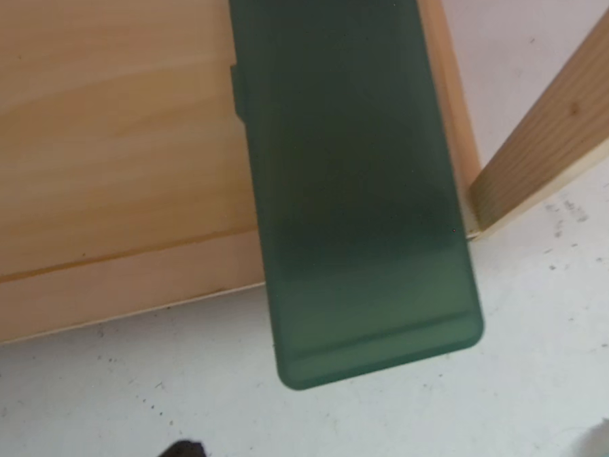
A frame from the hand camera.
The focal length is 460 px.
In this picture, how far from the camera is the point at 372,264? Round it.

15cm

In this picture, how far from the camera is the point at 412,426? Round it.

19cm

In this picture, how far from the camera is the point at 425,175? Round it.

16cm

